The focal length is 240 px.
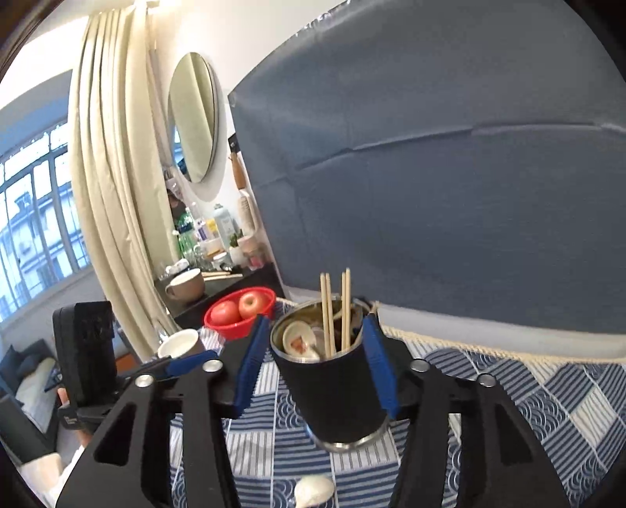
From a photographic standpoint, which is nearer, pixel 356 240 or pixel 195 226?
pixel 356 240

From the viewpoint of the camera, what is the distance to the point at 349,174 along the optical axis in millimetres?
414

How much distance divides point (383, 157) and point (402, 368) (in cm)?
35.1

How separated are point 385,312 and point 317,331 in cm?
26.3

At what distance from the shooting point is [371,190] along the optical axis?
397mm

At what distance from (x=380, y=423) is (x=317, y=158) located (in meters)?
0.46

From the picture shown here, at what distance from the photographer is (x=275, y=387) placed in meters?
0.35

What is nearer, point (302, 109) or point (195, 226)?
point (302, 109)

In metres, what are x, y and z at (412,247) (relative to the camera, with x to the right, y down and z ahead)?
(0.171, -0.021, 0.386)

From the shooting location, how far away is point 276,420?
286 millimetres

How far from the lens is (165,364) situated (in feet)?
0.66

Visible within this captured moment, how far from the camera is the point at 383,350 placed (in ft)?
0.30

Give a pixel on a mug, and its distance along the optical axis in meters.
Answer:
(188,285), 0.594 meters

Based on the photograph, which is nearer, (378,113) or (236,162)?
(378,113)

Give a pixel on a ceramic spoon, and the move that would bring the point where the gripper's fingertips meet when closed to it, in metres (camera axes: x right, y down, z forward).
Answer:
(299, 340), offset (-0.015, 0.053, 0.129)

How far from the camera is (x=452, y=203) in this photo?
0.996ft

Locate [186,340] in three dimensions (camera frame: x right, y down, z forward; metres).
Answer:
(-0.257, 0.164, 0.424)

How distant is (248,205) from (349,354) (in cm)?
59.5

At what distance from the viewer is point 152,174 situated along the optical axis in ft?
3.17
